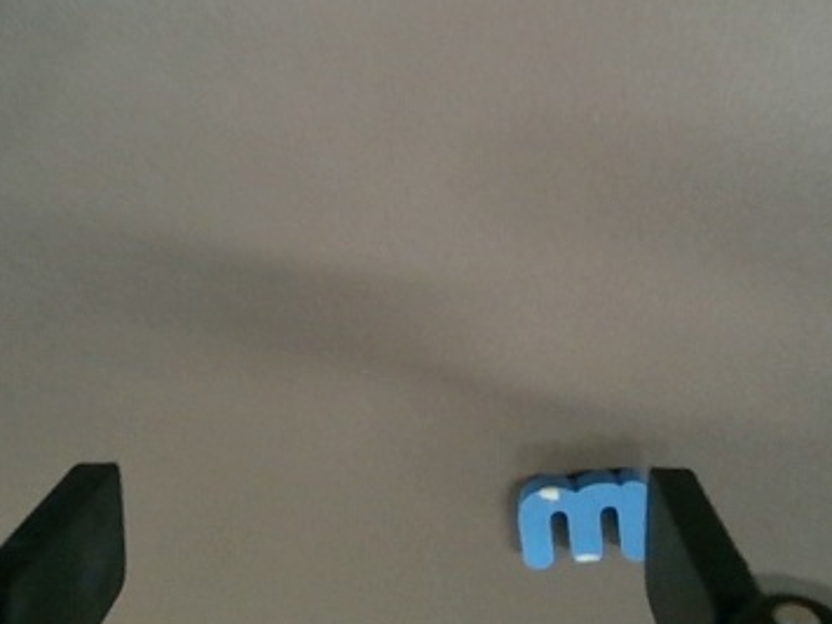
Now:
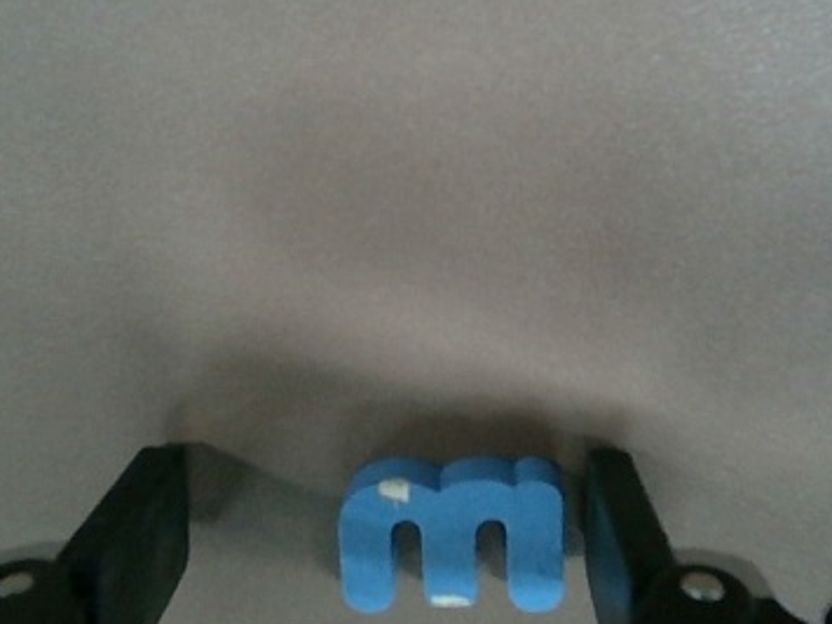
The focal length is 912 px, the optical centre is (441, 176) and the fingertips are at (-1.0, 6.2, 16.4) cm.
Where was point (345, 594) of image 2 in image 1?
[524, 558]
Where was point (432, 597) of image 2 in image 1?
[576, 556]
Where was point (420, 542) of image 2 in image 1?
[567, 523]
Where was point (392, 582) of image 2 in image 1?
[552, 550]
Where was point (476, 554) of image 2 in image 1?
[601, 529]
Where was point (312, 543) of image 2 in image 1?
[501, 527]
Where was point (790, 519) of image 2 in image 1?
[786, 494]
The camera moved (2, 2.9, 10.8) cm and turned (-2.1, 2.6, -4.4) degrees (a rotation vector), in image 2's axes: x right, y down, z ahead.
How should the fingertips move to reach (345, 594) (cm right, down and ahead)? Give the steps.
Match in image 1: (524, 558)
Lens distortion: small
With the camera's turn undone = (524, 558) rotated by (2.1, -2.6, 4.4) degrees = (454, 522)
Disparity in x = 454 - 345 = 109 px
Pixels from centre = 454 - 441 = 13 px
Depth = (focal length * move right - pixels from centre * move ahead) / disparity = (912 * 2 - 13 * 10.8) / 109 = (1824 - 140.4) / 109 = 1683.6 / 109 = 15.4 cm
Right of the camera = (x - centre x) * depth / focal length = (345 - 441) * 15.4 / 912 = -1.6 cm
Down from the camera = (y - centre y) * depth / focal length = (594 - 176) * 15.4 / 912 = 7.1 cm
From the fingertips = (right, down, depth) - fingertips = (-1.6, 7.1, 15.4) - (-1.0, 6.2, 16.4) = (-0.6, 0.9, -1.0) cm
If I closed now, would that point be between the fingertips? yes
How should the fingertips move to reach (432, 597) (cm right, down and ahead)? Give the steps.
Match in image 1: (576, 556)
Lens distortion: small
With the camera's turn undone = (576, 556) rotated by (2.1, -2.6, 4.4) degrees = (505, 523)
Disparity in y = 523 - 597 = -74 px
Pixels from centre = 523 - 176 = 347 px
Depth = (focal length * move down - pixels from centre * move ahead) / disparity = (912 * 2.9 - 347 * 10.8) / (-74) = (2644.8 - 3747.6) / (-74) = -1102.8 / (-74) = 14.9 cm
Right of the camera = (x - centre x) * depth / focal length = (432 - 441) * 14.9 / 912 = -0.1 cm
Down from the camera = (y - centre y) * depth / focal length = (597 - 176) * 14.9 / 912 = 6.9 cm
From the fingertips = (right, down, depth) - fingertips = (-0.1, 6.9, 14.9) - (-1.0, 6.2, 16.4) = (0.9, 0.7, -1.5) cm
If I closed now, would that point be between the fingertips? yes
